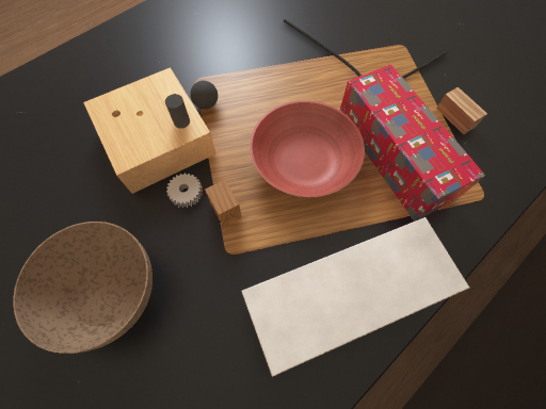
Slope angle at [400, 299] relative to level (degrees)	0
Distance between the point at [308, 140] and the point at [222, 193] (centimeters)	15.6
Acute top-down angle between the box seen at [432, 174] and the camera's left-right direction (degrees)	64
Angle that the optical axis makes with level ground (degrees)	66
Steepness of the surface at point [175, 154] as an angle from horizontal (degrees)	89
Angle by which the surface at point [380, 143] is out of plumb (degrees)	0
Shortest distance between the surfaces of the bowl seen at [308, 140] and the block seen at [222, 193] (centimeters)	4.1
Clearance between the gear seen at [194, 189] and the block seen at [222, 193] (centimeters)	1.5
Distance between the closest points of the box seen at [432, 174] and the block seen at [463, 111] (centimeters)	7.2
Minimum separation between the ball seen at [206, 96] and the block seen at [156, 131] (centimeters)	0.7
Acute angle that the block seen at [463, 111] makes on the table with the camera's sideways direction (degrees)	57
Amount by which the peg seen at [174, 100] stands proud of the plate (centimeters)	3.9
